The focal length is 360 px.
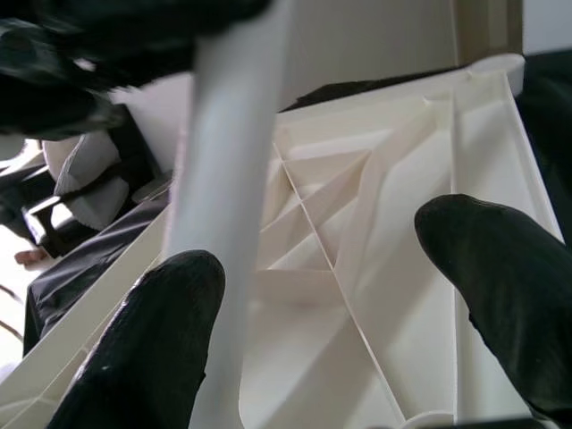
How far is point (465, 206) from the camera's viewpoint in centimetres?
9.0

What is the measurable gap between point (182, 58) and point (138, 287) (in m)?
0.07

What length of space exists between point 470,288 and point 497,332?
0.039 feet

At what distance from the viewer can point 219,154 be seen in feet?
0.41

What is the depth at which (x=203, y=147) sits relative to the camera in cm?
12.7

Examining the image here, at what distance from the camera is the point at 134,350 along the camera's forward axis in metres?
0.06

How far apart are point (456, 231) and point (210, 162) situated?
8.1 cm

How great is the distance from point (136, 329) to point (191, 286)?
1.7 centimetres

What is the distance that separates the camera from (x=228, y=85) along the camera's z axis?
4.81 inches

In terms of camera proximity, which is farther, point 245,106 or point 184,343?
point 245,106

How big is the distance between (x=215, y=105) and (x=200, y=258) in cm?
5.8

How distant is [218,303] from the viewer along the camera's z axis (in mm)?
92

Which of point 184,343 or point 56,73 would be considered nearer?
point 184,343

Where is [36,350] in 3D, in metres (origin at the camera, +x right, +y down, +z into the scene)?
(-0.154, 0.087, 0.223)

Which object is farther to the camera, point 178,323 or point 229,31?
point 229,31

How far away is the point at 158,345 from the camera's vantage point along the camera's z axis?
0.217 ft

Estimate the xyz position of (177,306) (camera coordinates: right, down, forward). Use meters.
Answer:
(-0.022, 0.019, 0.073)

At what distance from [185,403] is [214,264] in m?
0.03

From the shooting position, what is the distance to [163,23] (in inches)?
4.07

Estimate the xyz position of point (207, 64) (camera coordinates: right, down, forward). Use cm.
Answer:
(-2.6, -4.8, 11.8)

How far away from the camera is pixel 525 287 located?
6.5 cm
